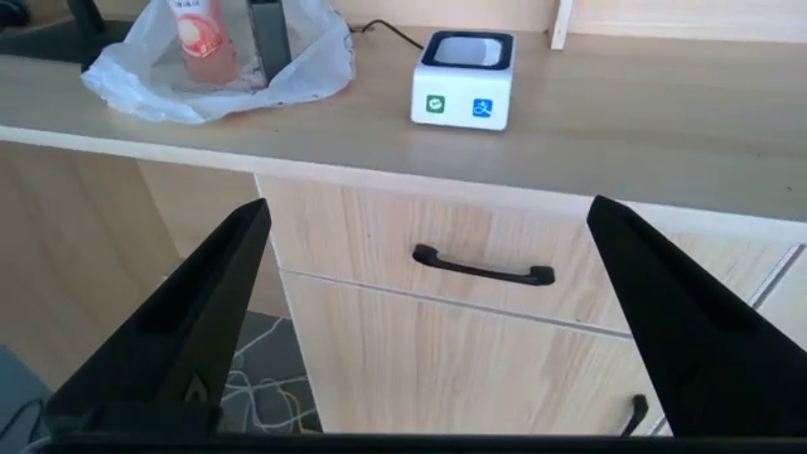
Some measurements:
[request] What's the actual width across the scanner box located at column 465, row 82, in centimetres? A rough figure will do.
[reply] My estimate is 9 centimetres.
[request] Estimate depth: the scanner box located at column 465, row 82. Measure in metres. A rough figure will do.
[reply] The depth is 0.39 metres.
